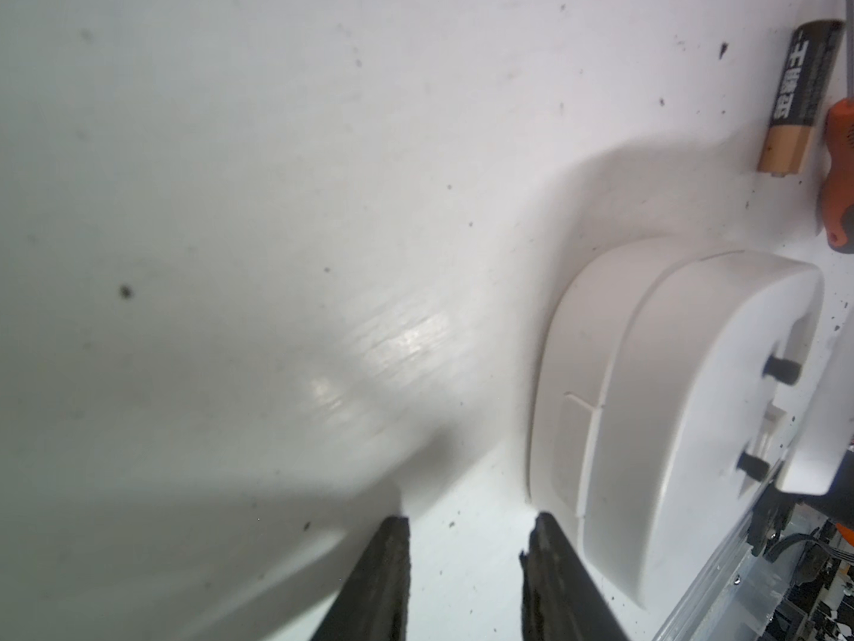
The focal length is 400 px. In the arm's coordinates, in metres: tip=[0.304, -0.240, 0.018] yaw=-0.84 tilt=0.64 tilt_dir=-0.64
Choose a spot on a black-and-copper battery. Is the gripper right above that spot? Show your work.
Black-and-copper battery: at (814, 46)
Where the gripper would land: (446, 502)
Gap right in the image ≈ 0.150 m
Gap up in the image ≈ 0.111 m
Image right, in the arm's axes = (cos(yaw), sin(yaw)) = (cos(-0.84), sin(-0.84)) = (0.667, -0.745)
Image up, in the arm's axes = (-sin(yaw), cos(yaw)) = (0.745, 0.667)
Move = gap right × image right + gap up × image up = 0.150 × (0.667, -0.745) + 0.111 × (0.745, 0.667) = (0.183, -0.038) m
Target = tip + move = (0.304, -0.240) + (0.183, -0.038) = (0.487, -0.278) m
Length of the move = √(0.183² + (-0.038)²) = 0.187 m
Lined up (within 0.02 m)? 0.187 ≥ 0.02, so no
